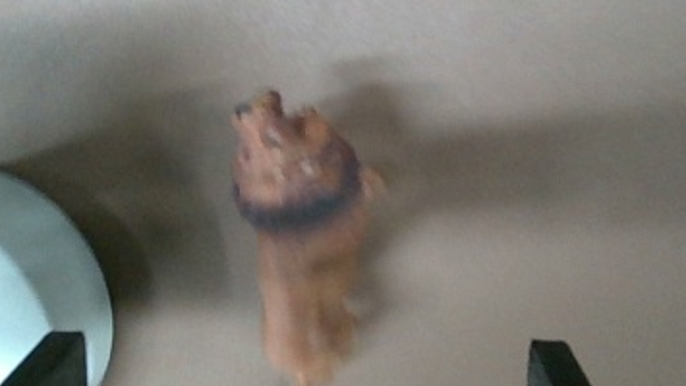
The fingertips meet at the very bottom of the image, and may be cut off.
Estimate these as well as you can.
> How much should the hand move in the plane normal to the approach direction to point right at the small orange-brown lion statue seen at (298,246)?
left 0.005 metres, up 0.021 metres
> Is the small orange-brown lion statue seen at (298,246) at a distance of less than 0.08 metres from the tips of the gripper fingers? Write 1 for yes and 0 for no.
1
